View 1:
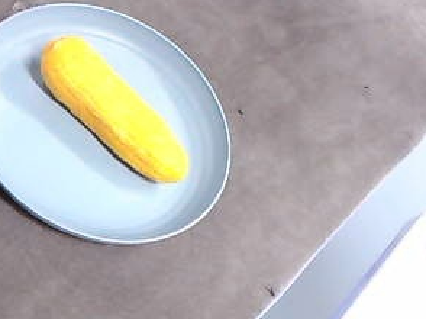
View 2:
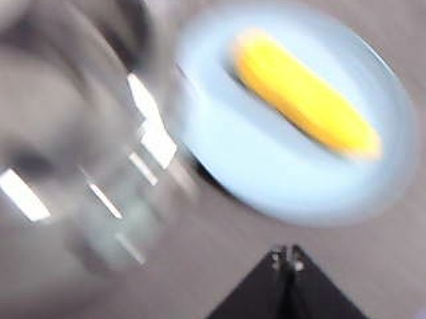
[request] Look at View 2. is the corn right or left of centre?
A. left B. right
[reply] B.
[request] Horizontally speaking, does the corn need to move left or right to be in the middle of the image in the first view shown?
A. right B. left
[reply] A.
